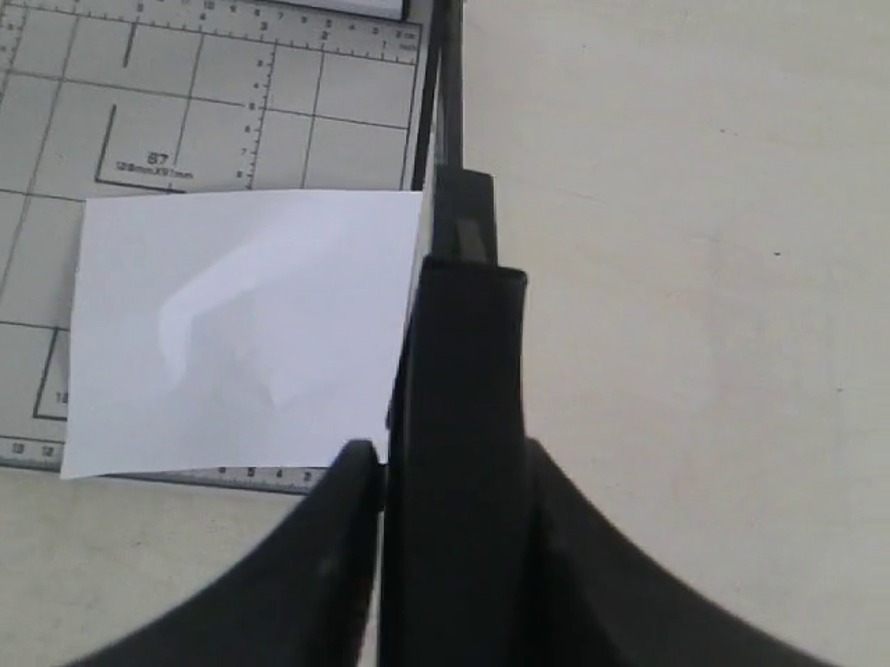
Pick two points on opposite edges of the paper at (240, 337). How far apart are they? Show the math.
True span ≈ 10.5 cm
Edge pixels: (237, 193), (244, 466)
Span in pixels = √((244 − 237)² + (466 − 193)²) = 273 px
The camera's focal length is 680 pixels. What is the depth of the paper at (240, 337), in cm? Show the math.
Depth = focal length × true span ÷ span in pixels = 680 × 10.5 ÷ 273 = 26.2 cm
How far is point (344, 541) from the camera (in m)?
0.085
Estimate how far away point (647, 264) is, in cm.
32.5
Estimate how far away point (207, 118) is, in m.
0.278
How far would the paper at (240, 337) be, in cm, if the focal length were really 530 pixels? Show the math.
Depth = focal length × true span ÷ span in pixels = 530 × 10.5 ÷ 273 = 20.4 cm
